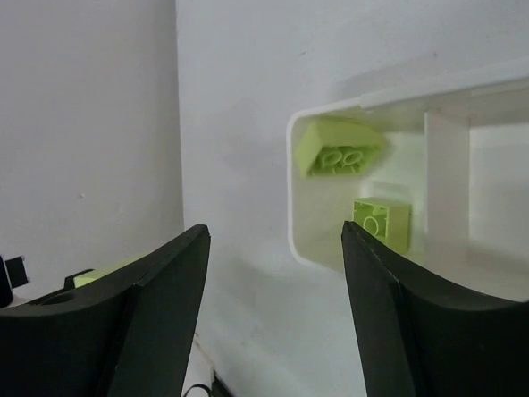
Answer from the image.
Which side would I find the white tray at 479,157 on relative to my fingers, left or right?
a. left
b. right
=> b
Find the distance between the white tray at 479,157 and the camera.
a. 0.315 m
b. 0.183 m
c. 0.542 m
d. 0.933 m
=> b
